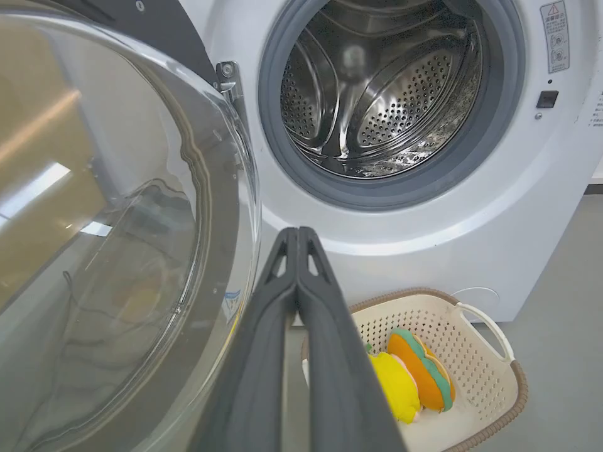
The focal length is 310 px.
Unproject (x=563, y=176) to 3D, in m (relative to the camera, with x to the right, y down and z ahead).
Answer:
(0.376, -0.071, 0.424)

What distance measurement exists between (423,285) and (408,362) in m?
0.136

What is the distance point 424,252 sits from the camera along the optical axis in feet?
1.705

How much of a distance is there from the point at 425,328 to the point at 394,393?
5.82 inches

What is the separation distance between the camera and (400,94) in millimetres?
674

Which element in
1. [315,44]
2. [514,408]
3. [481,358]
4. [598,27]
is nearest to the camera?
[598,27]

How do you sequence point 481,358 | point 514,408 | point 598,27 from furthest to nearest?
1. point 481,358
2. point 514,408
3. point 598,27

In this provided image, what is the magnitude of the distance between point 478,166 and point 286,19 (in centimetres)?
33.4

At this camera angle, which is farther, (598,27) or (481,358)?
(481,358)

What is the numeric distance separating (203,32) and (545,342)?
0.825 metres

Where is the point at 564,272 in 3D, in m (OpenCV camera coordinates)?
(0.674, 0.121, 0.761)

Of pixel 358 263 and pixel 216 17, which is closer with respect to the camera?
pixel 216 17

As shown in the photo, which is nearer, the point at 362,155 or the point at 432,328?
the point at 432,328

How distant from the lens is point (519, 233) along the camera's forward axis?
48.9cm

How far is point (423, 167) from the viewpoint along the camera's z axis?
484 mm

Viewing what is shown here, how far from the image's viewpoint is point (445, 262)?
1.747 ft

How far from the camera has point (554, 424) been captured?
0.502 meters

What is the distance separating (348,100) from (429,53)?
210mm

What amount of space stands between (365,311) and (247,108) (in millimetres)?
391

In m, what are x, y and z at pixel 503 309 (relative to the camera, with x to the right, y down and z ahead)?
(0.403, 0.169, 0.606)

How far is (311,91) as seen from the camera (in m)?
0.744

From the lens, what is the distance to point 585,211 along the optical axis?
0.945 m

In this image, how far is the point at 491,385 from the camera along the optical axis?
470mm
